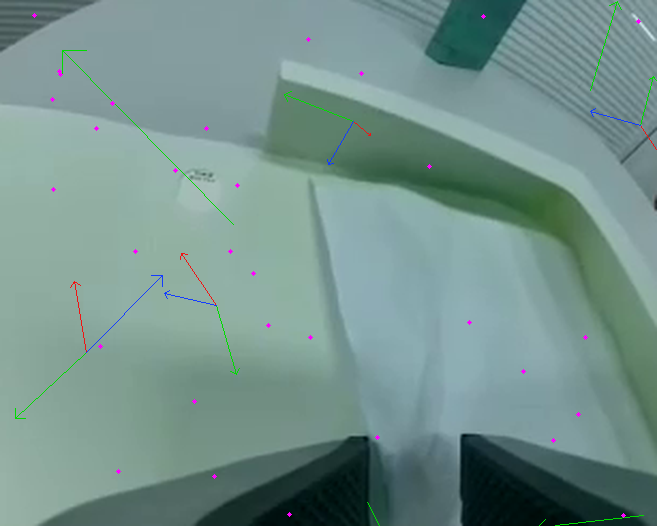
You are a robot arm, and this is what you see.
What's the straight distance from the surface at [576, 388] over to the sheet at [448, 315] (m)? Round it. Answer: Around 0.09 m
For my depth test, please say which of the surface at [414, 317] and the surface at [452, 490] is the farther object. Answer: The surface at [414, 317]
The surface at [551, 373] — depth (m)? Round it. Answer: Around 0.14 m
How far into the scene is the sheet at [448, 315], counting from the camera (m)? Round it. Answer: Around 0.15 m
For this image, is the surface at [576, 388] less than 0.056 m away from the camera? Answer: No
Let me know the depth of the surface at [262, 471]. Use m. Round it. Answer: Around 0.08 m
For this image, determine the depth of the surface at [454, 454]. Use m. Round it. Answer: Around 0.12 m
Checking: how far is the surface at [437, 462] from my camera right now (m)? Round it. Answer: Around 0.11 m
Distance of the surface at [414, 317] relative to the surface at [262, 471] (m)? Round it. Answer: Around 0.09 m
